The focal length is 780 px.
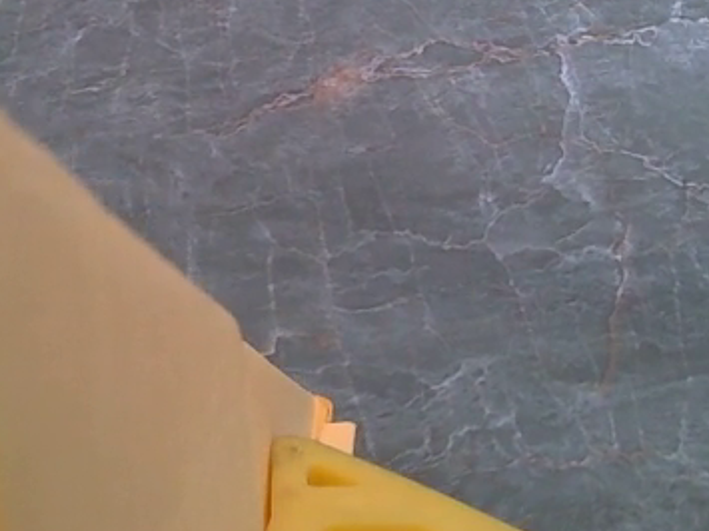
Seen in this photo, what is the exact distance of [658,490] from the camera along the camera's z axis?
185 millimetres

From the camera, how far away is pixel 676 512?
18.3 cm

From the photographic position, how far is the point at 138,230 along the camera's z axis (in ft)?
0.67

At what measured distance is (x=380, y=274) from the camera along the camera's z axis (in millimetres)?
200

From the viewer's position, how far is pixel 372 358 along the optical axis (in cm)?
19.4

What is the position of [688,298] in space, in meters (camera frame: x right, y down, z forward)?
(0.079, 0.007, 0.197)

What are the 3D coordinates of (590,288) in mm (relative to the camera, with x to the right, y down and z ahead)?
(57, 5, 198)

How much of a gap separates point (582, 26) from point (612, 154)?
0.129 feet

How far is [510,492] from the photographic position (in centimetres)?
18.5

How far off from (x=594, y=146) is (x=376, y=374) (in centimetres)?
8.2

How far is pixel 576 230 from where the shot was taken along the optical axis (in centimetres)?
20.2

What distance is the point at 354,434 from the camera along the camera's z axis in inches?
7.44

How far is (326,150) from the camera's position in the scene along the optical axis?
0.21 metres

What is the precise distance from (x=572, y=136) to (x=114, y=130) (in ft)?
0.41

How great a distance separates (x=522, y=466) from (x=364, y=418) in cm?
3.7

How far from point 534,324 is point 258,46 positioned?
0.11 m

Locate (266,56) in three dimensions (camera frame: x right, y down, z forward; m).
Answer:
(-0.025, -0.060, 0.219)

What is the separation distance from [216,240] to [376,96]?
0.194ft

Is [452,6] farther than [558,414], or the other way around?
[452,6]

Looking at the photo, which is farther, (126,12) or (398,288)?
(126,12)
